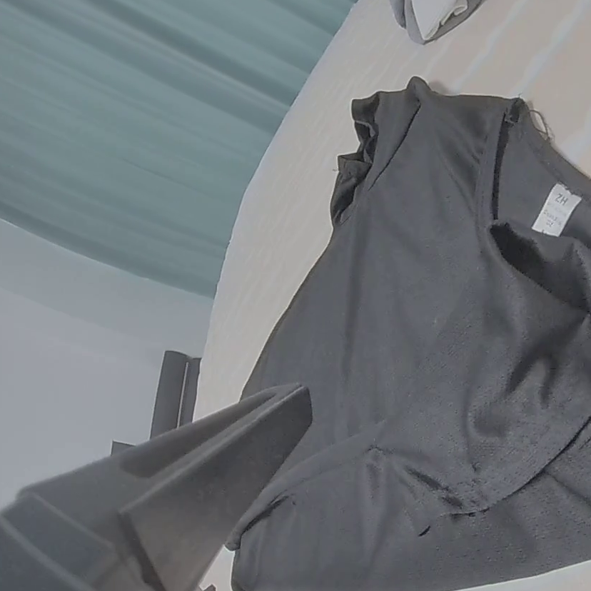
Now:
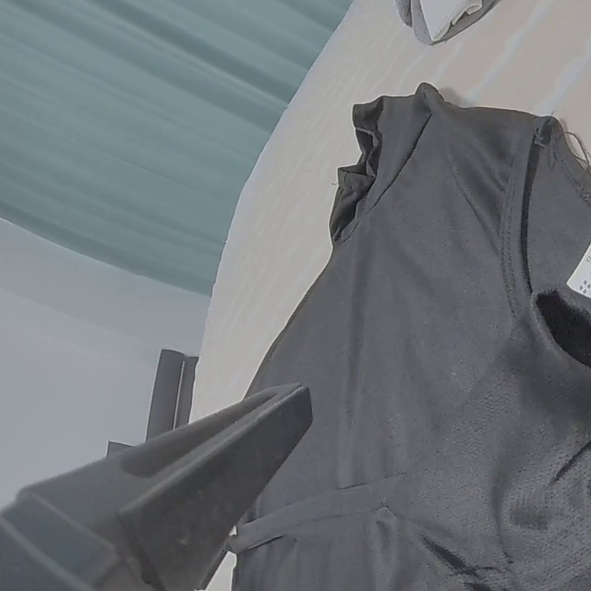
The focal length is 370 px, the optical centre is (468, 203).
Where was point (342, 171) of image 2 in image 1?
[342, 159]
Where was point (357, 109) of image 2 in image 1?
[356, 104]
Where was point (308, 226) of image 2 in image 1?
[310, 215]
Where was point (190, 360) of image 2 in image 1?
[194, 360]
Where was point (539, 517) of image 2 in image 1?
[499, 426]
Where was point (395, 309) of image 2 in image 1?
[387, 275]
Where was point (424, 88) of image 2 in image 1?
[414, 81]
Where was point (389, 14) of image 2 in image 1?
[386, 17]
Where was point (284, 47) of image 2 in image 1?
[284, 50]
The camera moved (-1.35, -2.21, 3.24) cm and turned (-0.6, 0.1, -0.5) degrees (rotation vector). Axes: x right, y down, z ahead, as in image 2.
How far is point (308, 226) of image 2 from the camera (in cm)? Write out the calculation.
In image 1: (310, 215)
Lens distortion: too large to triangulate
Depth ≈ 49.3 cm
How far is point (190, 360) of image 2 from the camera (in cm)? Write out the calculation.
In image 1: (194, 360)
Lens distortion: too large to triangulate
Depth ≈ 190.1 cm
